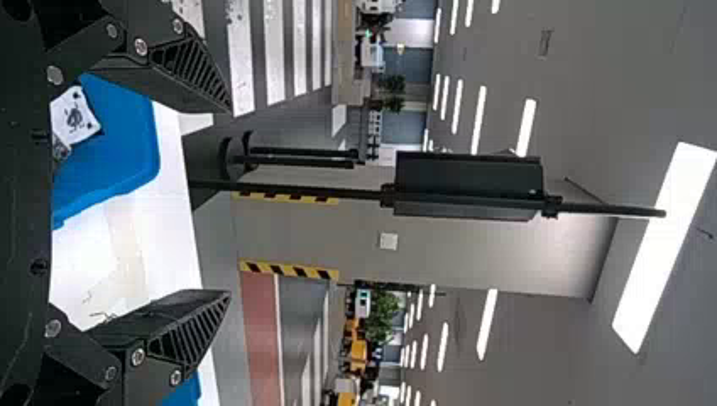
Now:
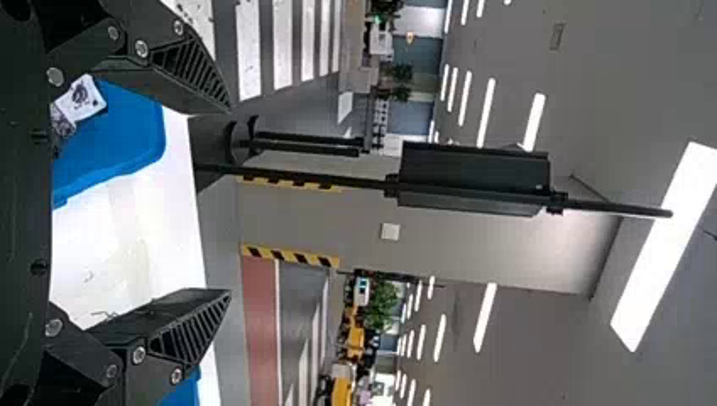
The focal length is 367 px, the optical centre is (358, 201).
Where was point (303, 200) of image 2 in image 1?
[300, 213]
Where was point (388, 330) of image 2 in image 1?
[390, 341]
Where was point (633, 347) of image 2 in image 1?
[636, 349]
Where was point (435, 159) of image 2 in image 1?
[429, 168]
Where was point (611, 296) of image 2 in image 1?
[611, 298]
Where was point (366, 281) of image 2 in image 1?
[366, 292]
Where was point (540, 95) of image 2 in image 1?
[530, 101]
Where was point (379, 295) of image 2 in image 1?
[380, 305]
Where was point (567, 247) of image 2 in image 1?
[564, 251]
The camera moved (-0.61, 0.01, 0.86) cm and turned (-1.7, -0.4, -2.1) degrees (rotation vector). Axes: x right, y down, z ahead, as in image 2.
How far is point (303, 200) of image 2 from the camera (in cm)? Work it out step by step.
Same point in image 1: (300, 213)
Lens distortion: small
Without the rotation = (300, 213) rotated by (1.7, 0.4, 2.1) degrees = (302, 200)
Disparity in x = 302 − 303 = -1 px, too small to triangulate
Estimated depth ≈ 267.2 cm
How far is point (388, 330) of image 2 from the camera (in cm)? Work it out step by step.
Same point in image 1: (390, 341)
Lens distortion: small
Without the rotation = (390, 341) rotated by (1.7, 0.4, 2.1) degrees = (387, 330)
Disparity in x = 387 − 388 = -1 px, too small to triangulate
Estimated depth ≈ 1121.0 cm
